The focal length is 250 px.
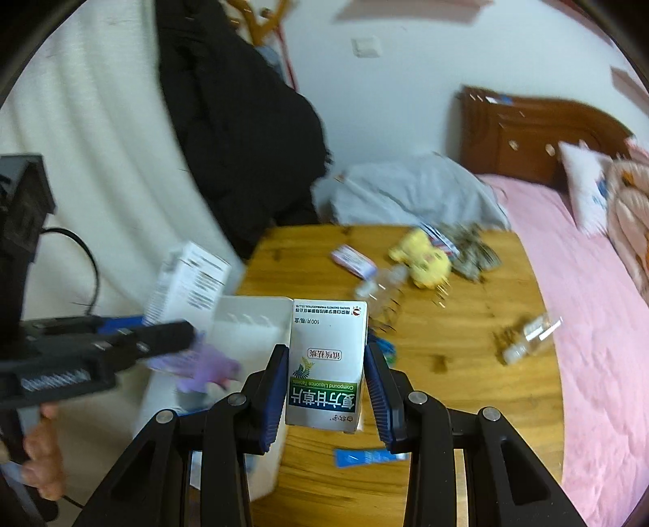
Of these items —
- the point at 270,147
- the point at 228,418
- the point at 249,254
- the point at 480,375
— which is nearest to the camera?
the point at 228,418

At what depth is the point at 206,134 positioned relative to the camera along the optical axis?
0.395m

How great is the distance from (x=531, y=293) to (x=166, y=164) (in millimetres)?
738

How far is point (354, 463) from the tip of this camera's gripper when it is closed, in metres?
0.252

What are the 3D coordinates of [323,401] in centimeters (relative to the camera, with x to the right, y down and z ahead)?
(-0.2, 5.3, 10.5)

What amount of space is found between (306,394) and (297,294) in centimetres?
38.5

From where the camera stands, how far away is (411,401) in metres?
0.077

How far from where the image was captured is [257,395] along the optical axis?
8.1cm

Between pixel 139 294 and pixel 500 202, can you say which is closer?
pixel 139 294

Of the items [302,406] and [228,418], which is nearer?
[228,418]

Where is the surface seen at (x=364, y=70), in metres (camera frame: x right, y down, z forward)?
(0.137, -0.791, 0.667)

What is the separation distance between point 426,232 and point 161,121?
57.0 centimetres

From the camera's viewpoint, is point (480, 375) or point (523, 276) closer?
point (480, 375)

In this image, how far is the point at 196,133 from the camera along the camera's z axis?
0.386 metres

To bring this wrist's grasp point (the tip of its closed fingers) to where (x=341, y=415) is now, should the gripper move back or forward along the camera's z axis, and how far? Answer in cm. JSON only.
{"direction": "back", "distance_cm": 2.6}

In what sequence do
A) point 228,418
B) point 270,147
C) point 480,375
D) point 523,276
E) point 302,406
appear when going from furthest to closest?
1. point 270,147
2. point 523,276
3. point 480,375
4. point 302,406
5. point 228,418

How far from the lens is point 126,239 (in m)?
0.307

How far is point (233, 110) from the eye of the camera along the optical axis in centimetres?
38.9

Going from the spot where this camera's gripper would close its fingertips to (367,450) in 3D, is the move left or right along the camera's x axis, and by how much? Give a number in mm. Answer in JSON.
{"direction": "right", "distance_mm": 53}

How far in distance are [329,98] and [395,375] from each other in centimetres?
102.3

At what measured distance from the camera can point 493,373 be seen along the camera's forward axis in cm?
30.6

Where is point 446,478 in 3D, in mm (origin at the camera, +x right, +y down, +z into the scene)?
(30, 49, 44)

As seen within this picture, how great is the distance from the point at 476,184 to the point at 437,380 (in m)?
0.597

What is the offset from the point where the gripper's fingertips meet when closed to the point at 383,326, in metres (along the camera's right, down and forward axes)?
(0.091, 0.032, 0.273)

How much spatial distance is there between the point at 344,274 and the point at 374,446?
0.319 metres

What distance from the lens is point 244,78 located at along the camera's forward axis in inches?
14.33

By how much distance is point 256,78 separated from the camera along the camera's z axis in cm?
38.0
